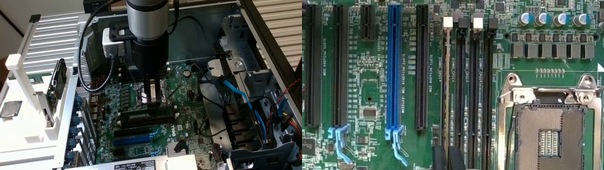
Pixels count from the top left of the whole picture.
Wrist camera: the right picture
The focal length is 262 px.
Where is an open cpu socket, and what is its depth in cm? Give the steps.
Location: (550, 136)
Edges: (497, 136), (601, 138)
Size in pixels = √((601 − 497)² + (138 − 136)²) = 104 px
Actual size ≈ 7.8 cm
Depth = focal length × actual size ÷ size in pixels = 262 × 7.8 ÷ 104 = 19.6 cm
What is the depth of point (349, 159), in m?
0.19
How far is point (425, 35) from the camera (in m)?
0.19
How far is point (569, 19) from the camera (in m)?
0.20
